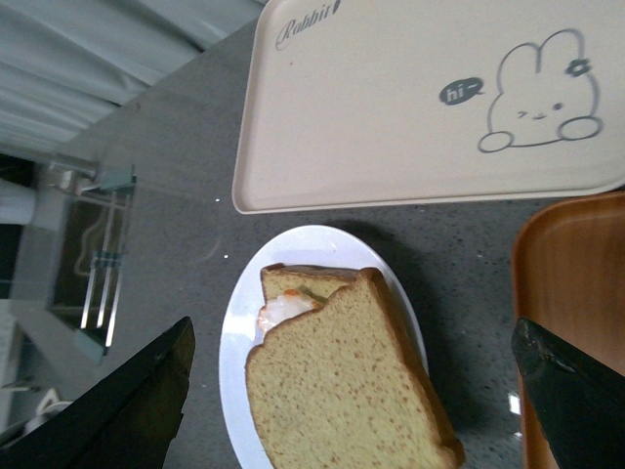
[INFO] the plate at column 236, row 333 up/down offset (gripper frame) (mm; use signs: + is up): -205
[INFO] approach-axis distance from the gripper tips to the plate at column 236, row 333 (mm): 211
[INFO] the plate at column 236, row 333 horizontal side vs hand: left
